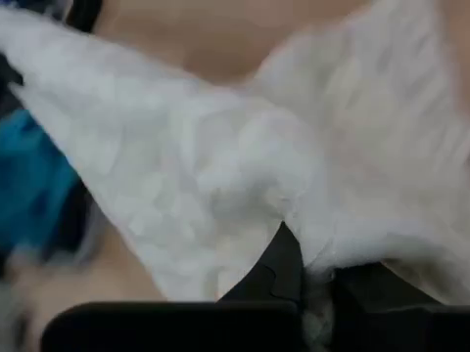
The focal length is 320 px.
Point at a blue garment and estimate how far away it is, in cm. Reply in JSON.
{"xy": [19, 172], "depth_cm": 36.7}
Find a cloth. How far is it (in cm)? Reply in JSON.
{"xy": [163, 153], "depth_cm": 16.4}
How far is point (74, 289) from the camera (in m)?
0.426
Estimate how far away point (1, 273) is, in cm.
57.8
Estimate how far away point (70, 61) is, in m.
0.171
